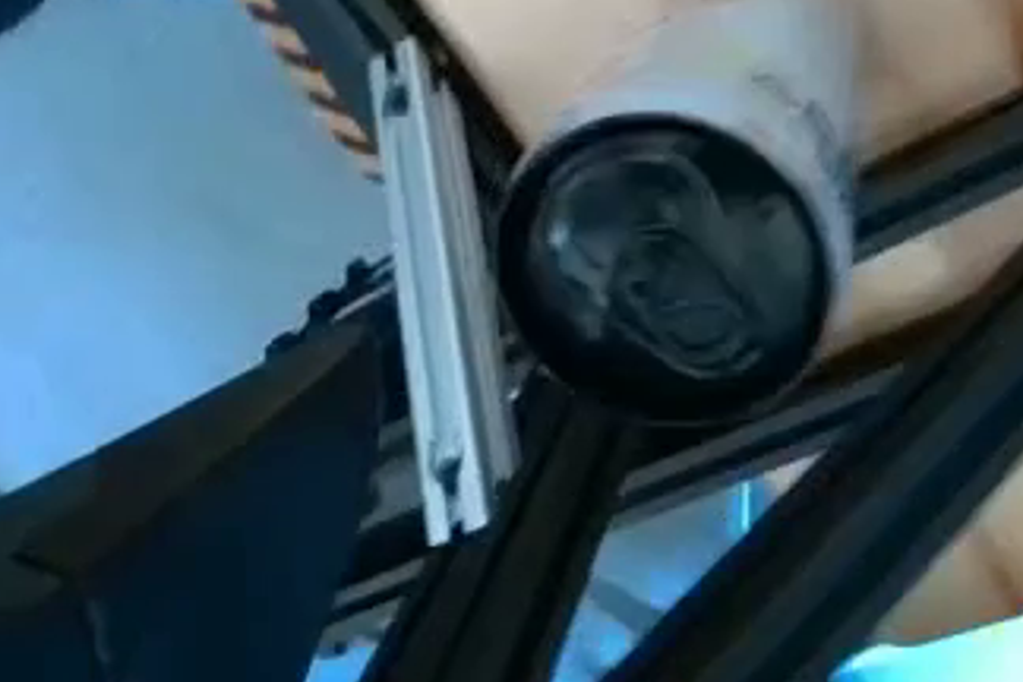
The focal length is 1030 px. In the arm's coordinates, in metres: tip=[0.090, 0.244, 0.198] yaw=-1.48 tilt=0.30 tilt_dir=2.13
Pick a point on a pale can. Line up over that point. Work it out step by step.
Pale can: at (677, 238)
Where the gripper would land: (809, 161)
Gap right in the image ≈ -0.018 m
Gap up in the image ≈ -0.012 m
Image right, in the arm's axes = (cos(yaw), sin(yaw)) = (cos(-1.48), sin(-1.48)) = (0.091, -0.996)
Image up, in the arm's axes = (-sin(yaw), cos(yaw)) = (0.996, 0.091)
Move = gap right * image right + gap up * image up = -0.018 * (0.091, -0.996) + (-0.012) * (0.996, 0.091) = (-0.014, 0.017) m
Goal = tip + move = (0.090, 0.244) + (-0.014, 0.017) = (0.076, 0.261) m
Length of the move = sqrt((-0.014)^2 + 0.017^2) = 0.022 m
Lined up before moving (within 0.02 m)? 0.022 >= 0.02, so no
